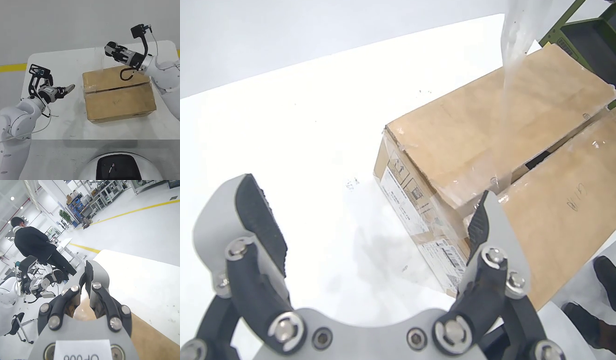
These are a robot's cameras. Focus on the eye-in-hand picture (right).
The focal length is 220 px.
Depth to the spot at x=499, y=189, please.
0.249 m
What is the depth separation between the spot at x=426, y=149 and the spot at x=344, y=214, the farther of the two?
0.125 m
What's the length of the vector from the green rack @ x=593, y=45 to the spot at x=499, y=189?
1.154 m
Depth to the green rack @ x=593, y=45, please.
0.950 m
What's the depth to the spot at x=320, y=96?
0.422 m
